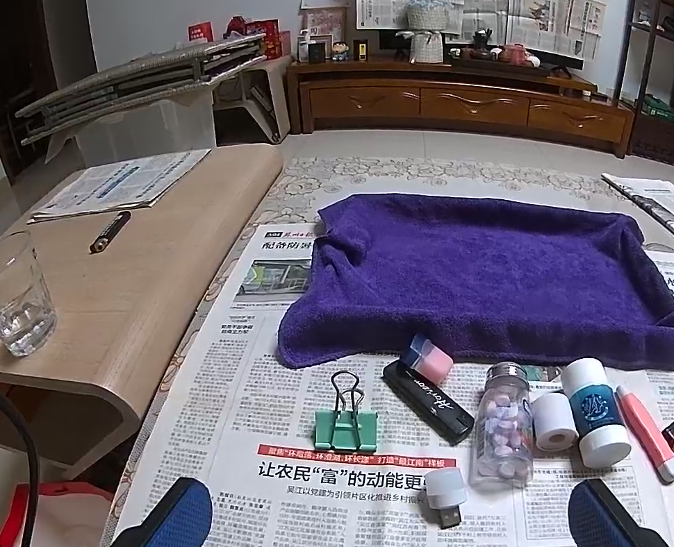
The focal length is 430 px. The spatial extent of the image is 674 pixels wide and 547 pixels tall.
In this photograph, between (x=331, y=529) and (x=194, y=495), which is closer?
(x=194, y=495)

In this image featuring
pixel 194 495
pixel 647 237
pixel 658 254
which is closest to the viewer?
pixel 194 495

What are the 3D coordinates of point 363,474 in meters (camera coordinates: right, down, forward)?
(0.015, 0.128, 0.251)

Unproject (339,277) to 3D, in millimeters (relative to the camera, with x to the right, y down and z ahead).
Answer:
(2, 3, 371)

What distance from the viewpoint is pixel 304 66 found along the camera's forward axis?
2048 mm

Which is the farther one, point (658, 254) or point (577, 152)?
point (577, 152)

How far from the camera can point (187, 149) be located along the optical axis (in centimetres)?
155.4

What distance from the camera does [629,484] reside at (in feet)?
0.698

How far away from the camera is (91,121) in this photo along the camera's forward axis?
135.7cm

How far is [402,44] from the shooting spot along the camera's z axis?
2.002m

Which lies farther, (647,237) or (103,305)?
(647,237)

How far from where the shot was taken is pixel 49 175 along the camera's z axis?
6.453 feet

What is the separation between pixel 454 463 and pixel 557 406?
81 mm

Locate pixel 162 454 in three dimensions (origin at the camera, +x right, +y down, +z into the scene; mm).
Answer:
(-132, 124, 273)

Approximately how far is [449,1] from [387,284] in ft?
6.897

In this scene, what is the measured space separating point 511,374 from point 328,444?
0.134 m

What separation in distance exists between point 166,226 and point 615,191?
2.187ft

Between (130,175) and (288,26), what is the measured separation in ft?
6.901

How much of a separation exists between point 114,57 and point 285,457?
10.290 ft

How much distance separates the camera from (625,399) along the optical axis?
26.2 cm

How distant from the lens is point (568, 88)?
192.2 cm

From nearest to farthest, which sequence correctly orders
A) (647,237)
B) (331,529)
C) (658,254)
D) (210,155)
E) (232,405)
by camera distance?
1. (331,529)
2. (232,405)
3. (658,254)
4. (647,237)
5. (210,155)

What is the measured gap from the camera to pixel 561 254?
43.0cm
